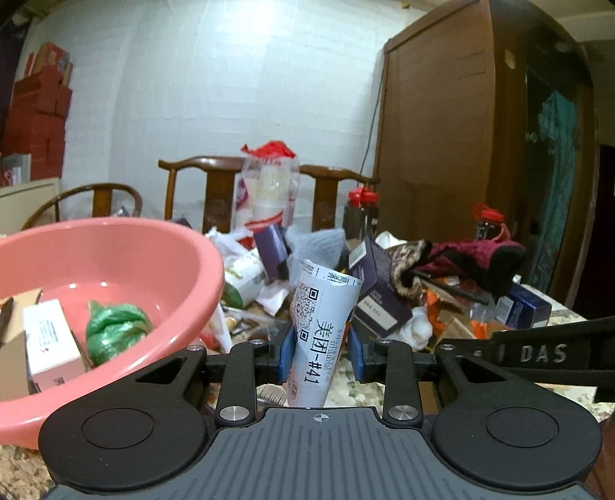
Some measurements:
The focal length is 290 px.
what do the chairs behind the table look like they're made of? they look like they're made of brown wood.
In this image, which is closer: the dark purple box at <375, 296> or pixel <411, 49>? The dark purple box at <375, 296>
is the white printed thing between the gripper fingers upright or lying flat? roughly upright, leaning a bit
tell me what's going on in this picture a black gripper is holding a white printed tube-like item over a messy table, with a pink basin on the left and wooden furniture against a white wall behind.
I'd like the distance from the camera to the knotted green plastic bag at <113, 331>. Approximately 7.2 inches
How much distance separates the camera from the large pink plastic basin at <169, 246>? Approximately 11.6 inches
